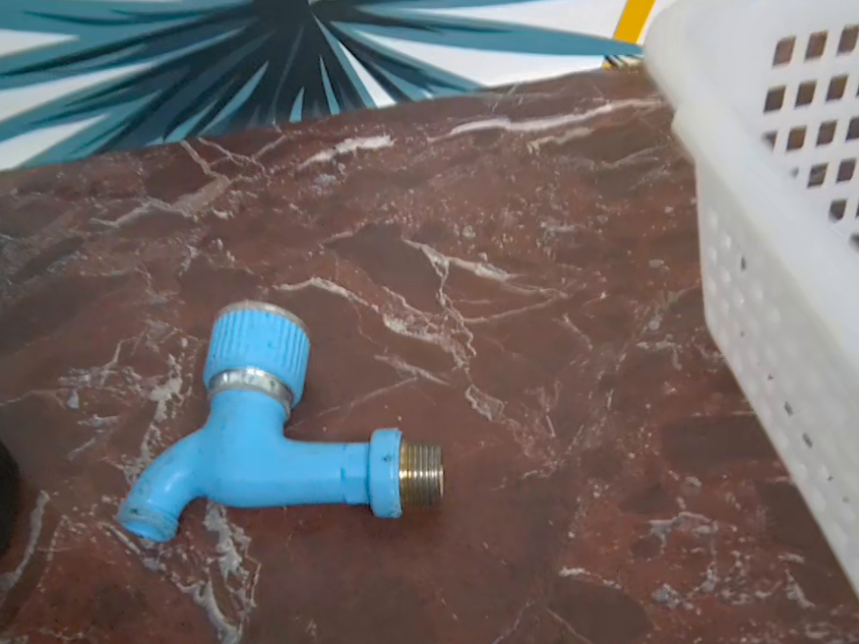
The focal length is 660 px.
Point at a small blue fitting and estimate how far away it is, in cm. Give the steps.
Pixel: (236, 465)
Edges: (260, 303), (281, 506)
Apparent size = √((281 − 260)² + (506 − 303)²) = 204 px
Actual size ≈ 7.0 cm
Distance = focal length × actual size / apparent size = 660 × 7.0 / 204 = 22.6 cm
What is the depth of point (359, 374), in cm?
26.9
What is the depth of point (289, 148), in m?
0.386
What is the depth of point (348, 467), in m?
0.214
